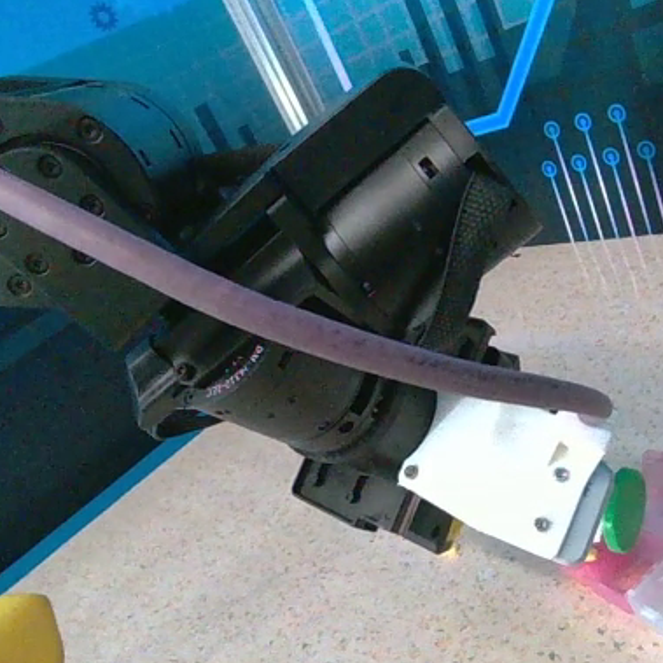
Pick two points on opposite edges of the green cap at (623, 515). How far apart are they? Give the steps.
Actual size ~ 3.4 cm
Edges: (614, 551), (635, 470)
Size in pixels = sqrt((635 - 614)**2 + (551 - 470)**2) = 84 px
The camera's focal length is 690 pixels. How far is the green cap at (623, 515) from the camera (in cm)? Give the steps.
Distance from the camera = focal length * actual size / size in pixels = 690 * 3.4 / 84 = 27.9 cm
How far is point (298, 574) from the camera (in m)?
0.477
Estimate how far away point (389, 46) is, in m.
0.766
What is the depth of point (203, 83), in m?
0.828
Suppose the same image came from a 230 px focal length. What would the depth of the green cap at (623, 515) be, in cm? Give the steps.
Distance from the camera = focal length * actual size / size in pixels = 230 * 3.4 / 84 = 9.3 cm
